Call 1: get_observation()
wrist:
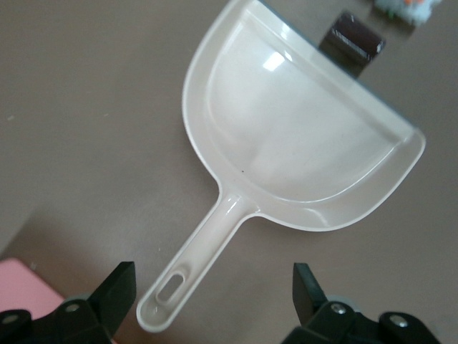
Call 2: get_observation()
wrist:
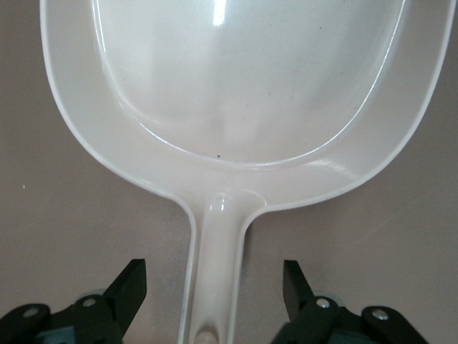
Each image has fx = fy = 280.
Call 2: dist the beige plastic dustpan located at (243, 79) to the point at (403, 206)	0.155 meters.
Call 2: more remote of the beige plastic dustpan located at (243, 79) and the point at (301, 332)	The beige plastic dustpan located at (243, 79).
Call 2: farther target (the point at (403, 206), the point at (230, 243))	The point at (403, 206).
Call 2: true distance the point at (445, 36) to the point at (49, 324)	0.230 meters.
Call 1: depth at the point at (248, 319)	0.319 meters.
